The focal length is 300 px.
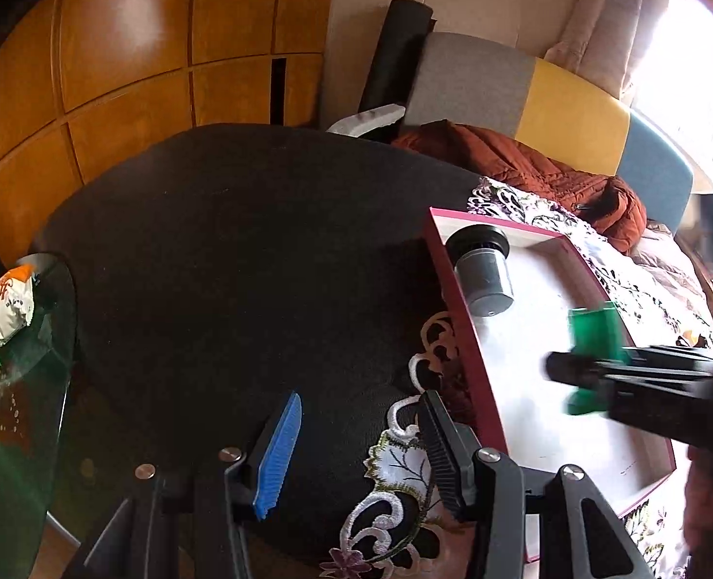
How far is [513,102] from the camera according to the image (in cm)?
72.9

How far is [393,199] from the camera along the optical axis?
0.353m

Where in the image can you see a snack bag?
[6,309]

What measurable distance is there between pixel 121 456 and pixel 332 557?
14.8 cm

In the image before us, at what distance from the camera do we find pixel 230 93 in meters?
0.762

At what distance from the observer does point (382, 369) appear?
18.9 centimetres

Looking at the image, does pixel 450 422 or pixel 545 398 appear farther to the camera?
pixel 545 398

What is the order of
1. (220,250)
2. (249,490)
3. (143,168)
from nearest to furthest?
1. (249,490)
2. (220,250)
3. (143,168)

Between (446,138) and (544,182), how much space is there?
11.48 inches

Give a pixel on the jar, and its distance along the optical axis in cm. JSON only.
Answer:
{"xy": [484, 277], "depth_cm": 20.3}

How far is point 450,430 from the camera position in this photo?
8.6 centimetres

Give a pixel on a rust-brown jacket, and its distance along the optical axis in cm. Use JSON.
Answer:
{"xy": [516, 168], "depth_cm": 61.4}

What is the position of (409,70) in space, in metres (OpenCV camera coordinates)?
(0.188, -0.805, 0.859)

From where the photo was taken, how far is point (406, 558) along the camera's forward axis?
108mm

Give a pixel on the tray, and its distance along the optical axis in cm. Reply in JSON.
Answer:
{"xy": [467, 333], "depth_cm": 18.4}

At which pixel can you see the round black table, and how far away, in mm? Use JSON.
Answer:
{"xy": [229, 270], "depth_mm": 244}

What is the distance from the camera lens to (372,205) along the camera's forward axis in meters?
0.337

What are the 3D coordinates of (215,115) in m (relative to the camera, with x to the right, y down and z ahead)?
(-0.443, -0.564, 0.757)

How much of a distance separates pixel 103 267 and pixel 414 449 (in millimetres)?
344

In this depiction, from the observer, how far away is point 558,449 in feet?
0.487

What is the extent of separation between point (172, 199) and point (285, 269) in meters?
0.225

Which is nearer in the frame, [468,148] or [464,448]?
[464,448]
